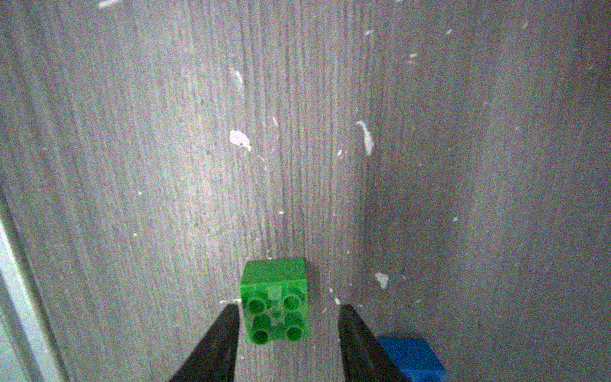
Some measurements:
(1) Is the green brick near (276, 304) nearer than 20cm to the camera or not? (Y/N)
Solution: Y
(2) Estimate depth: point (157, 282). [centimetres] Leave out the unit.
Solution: 11.8
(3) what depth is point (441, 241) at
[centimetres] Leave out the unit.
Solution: 11.7
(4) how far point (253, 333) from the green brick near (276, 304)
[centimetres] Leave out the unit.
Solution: 1.5
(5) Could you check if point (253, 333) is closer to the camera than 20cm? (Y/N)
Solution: Y
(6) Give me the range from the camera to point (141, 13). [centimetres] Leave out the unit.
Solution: 8.8
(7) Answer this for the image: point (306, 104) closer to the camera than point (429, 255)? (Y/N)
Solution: Y
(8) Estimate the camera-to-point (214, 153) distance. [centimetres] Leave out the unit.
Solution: 10.2
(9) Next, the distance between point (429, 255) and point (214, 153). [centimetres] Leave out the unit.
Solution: 12.5
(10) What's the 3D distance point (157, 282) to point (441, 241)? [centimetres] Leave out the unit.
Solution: 15.8
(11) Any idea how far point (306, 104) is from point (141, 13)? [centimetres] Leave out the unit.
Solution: 7.6
